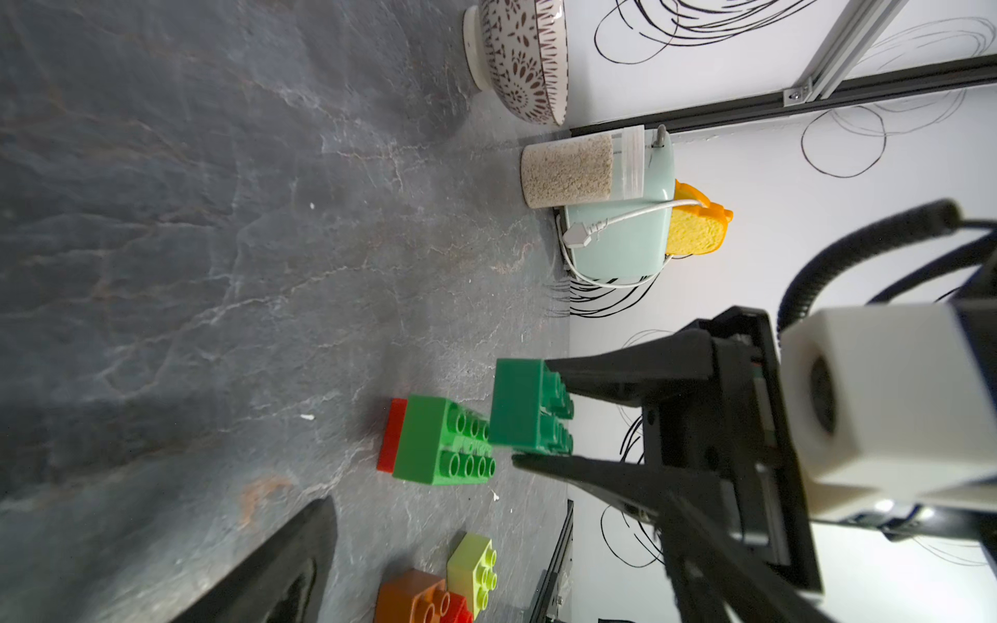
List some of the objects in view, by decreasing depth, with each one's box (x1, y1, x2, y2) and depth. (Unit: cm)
- mint green toaster: [564, 129, 676, 283], 55.1 cm
- white power plug: [561, 223, 591, 249], 47.5 cm
- clear plastic grain container: [521, 126, 645, 208], 34.3 cm
- yellow-green toy block: [447, 533, 497, 619], 21.8 cm
- patterned ceramic bowl: [464, 0, 568, 125], 21.1 cm
- red toy block: [376, 399, 408, 473], 16.2 cm

